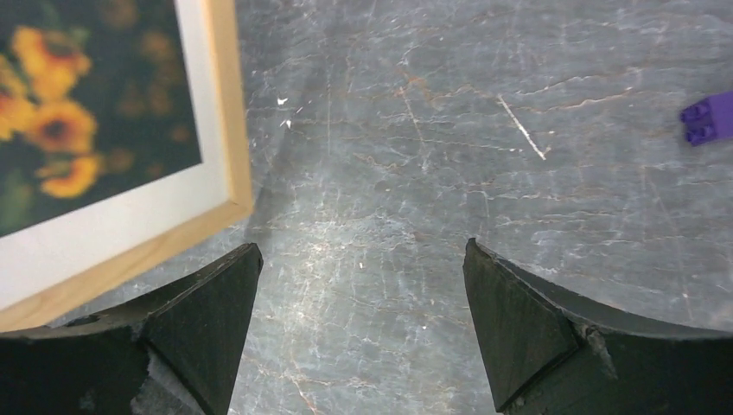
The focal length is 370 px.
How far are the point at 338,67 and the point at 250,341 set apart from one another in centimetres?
28.7

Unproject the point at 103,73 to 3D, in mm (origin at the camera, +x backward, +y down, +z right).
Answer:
(-220, -80, -156)

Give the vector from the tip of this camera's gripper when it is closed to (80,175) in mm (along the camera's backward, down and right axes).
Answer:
(-80, -38, -174)

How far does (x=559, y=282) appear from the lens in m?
0.312

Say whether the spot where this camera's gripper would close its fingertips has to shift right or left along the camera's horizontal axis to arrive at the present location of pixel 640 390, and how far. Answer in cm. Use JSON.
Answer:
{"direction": "right", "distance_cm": 4.4}

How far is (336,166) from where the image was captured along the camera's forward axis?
36.2 centimetres

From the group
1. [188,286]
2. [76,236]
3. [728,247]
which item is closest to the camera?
[188,286]

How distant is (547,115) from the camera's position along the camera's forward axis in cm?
32.1

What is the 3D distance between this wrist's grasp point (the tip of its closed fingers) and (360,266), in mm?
206

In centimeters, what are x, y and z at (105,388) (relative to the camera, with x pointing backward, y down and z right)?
(-6.1, 3.0, -4.3)

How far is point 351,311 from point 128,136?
0.755 feet

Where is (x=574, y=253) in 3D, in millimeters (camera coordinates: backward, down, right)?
(-310, 37, 175)

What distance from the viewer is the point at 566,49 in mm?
319

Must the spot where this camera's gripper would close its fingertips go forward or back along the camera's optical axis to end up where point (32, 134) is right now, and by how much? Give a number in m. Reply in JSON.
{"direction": "forward", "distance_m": 0.053}

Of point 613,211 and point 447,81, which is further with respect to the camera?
point 447,81

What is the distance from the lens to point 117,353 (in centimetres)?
6.3

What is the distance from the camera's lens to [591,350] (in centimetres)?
6.4

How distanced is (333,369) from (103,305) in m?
0.276

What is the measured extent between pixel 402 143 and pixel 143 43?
21.4cm

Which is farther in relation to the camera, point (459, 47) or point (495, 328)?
point (459, 47)

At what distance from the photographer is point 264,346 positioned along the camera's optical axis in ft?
1.215

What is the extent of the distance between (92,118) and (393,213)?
9.28 inches

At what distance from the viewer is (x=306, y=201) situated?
36.7cm

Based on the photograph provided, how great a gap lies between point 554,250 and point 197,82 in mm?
311

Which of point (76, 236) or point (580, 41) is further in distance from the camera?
point (580, 41)

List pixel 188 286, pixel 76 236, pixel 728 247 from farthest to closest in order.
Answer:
pixel 728 247 > pixel 76 236 > pixel 188 286

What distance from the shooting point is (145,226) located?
277 millimetres
